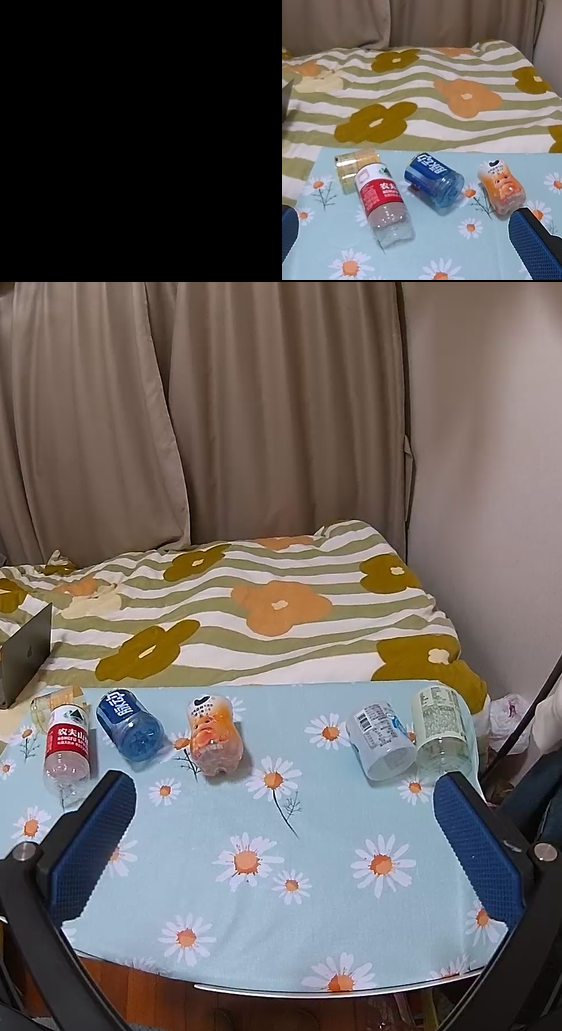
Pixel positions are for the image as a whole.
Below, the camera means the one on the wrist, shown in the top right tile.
gripper aperture needed for the blue cup at (434, 181)?
About 5.9 centimeters, judging by the image.
So how long's the blue cup at (434, 181)?
Estimated 10.7 centimeters.
Order the blue cup at (434, 181) and the bed at (407, 99) by distance to the camera: which is closest?
The blue cup, I think.
